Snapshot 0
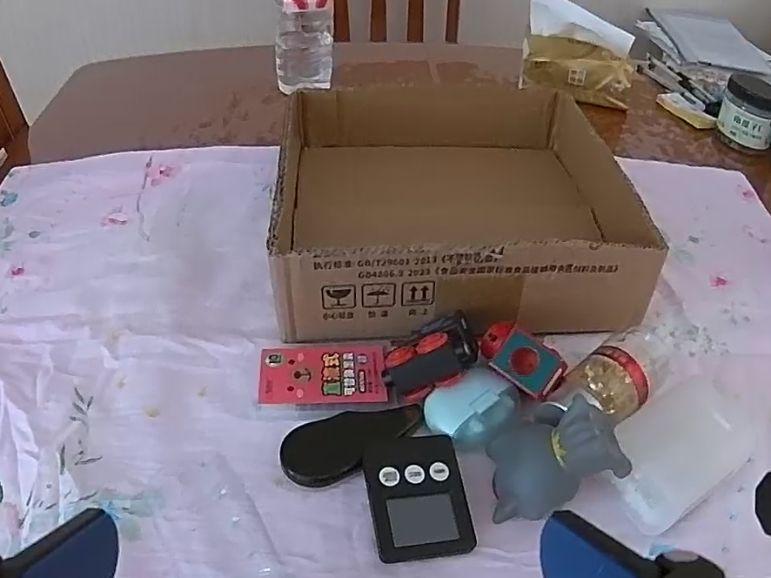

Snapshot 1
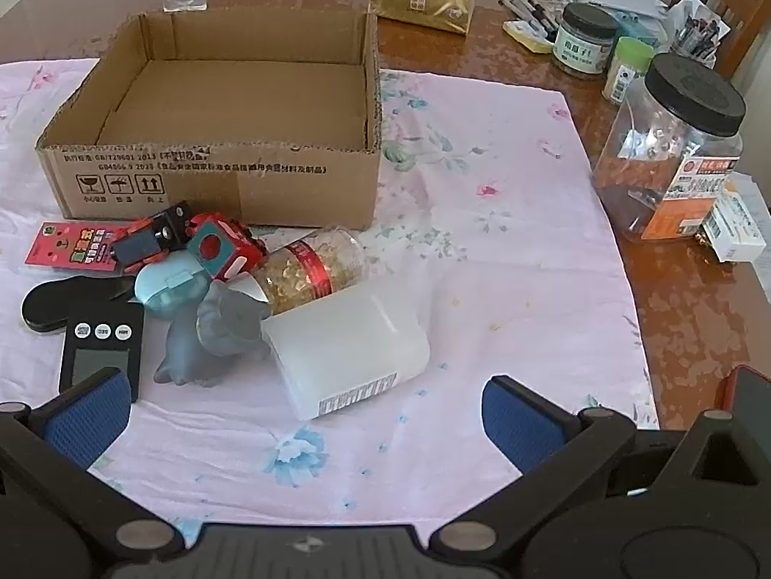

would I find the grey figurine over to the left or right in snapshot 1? left
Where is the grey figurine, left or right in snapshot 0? right
